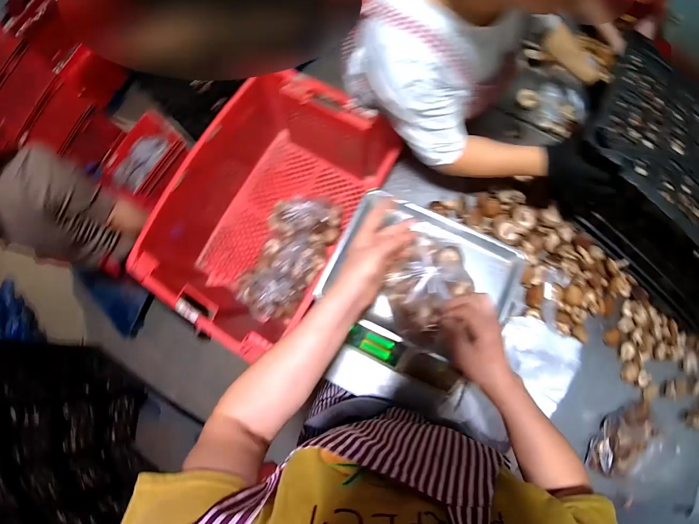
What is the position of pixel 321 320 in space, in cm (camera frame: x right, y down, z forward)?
(-3.5, 7.4, 40.7)

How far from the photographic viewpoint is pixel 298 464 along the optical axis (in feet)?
0.891

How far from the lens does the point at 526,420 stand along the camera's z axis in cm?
35.0

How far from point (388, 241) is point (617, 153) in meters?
0.397

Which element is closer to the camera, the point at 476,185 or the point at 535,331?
the point at 535,331

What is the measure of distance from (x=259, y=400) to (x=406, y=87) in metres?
0.459

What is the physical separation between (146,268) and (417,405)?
0.673 metres

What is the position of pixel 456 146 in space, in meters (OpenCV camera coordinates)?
(0.193, -0.202, 0.538)

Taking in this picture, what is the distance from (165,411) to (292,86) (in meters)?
1.572

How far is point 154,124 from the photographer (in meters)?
1.497

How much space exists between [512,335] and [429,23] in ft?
1.811

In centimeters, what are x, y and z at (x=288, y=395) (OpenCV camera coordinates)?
(-7.4, 16.6, 37.8)

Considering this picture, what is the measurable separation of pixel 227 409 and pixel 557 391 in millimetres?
647

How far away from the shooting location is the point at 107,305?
161.0 cm

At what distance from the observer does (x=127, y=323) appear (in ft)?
5.234

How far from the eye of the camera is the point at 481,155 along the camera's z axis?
0.521m

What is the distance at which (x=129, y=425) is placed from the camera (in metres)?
1.297

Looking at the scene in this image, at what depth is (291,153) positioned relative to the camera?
1.002 m

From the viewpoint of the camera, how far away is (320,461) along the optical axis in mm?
269
